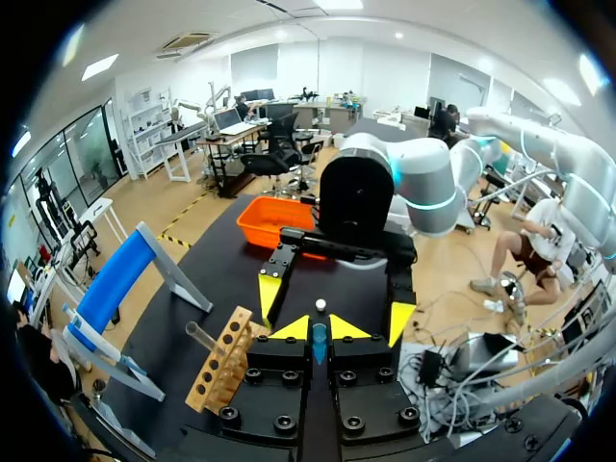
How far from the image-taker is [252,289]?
0.514 metres

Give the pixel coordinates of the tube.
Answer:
[318, 344]

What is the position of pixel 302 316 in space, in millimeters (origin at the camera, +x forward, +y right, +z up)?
(466, -38, -179)

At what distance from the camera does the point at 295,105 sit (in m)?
3.224

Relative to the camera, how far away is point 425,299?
132.5cm

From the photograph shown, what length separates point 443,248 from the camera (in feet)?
5.590

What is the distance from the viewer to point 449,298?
1.317 metres

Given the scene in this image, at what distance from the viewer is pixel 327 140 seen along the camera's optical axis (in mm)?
3395

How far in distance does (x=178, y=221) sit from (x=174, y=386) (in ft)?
6.956

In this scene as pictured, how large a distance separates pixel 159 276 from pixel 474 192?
4321mm

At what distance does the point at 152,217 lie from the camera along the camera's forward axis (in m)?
1.987

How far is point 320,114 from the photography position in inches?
137.83

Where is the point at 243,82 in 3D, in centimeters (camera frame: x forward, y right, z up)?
(392.4, -199.8, 420.6)

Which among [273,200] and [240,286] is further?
[273,200]

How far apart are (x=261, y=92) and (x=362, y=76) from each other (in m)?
2.561

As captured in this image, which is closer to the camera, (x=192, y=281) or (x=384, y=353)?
(x=384, y=353)

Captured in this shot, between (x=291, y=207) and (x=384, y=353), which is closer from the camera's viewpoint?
(x=384, y=353)

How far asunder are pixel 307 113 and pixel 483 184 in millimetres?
3735
